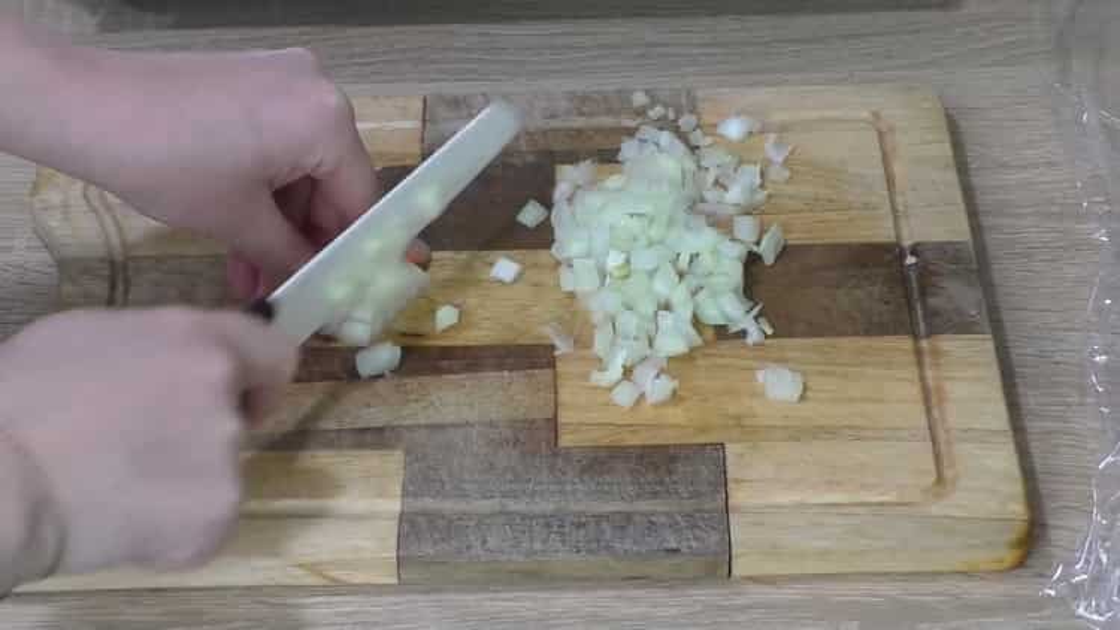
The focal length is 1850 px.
The diced onion pile has a depth from the camera of 29.6 in.
The photo places the knife at a depth of 27.9 in.
From the viewpoint of this photo, pixel column 339, row 509 is 27.1 in away.
Relative to the camera, the cutting board at pixel column 562, row 436 sits at a depth of 27.8 in.
The camera sees pixel column 563, row 423 at a depth of 28.0 in.
From the lens, pixel column 781, row 532 is about 26.9 in away.
The distance between the lens and pixel column 629, row 503 is 27.1 in.
The vector from the diced onion pile at pixel column 663, row 248 to the knife at pixel column 390, row 223 has a length of 4.5 in.
